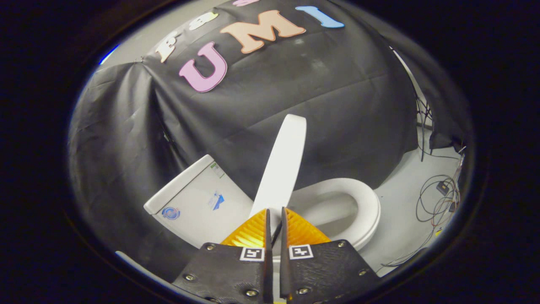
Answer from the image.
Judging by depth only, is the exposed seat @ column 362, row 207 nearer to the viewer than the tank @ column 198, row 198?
yes
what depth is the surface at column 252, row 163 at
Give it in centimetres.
About 80.5 centimetres from the camera.
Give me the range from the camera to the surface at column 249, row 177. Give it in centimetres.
86.7 centimetres, roughly.
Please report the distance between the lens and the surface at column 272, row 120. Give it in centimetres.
Looks like 65.4 centimetres.
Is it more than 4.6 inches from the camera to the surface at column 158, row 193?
yes
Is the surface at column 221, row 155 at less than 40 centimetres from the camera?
no
